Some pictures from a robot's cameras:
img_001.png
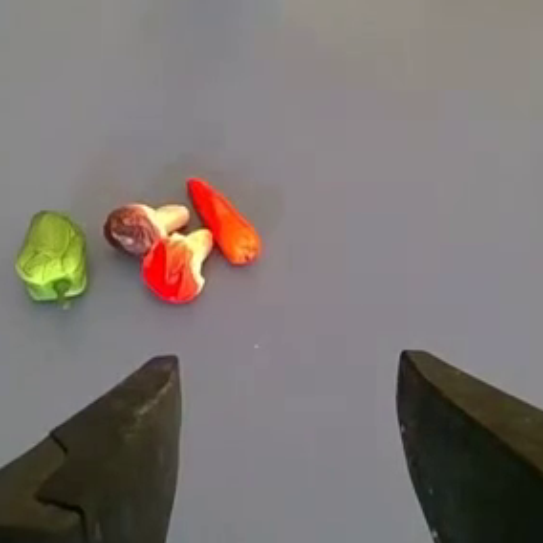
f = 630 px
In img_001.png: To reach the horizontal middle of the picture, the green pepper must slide right.
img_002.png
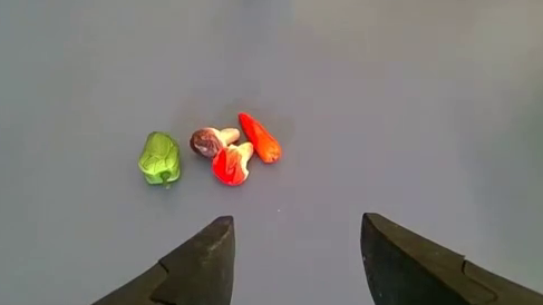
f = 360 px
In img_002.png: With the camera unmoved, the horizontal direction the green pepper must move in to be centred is right.
